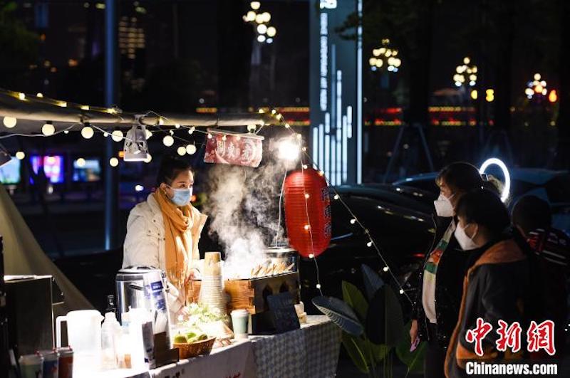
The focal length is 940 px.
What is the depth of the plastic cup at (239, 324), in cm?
671.9
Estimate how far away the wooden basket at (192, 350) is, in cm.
604.3
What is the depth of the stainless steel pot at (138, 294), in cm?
587.1
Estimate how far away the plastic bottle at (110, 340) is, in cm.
556.2
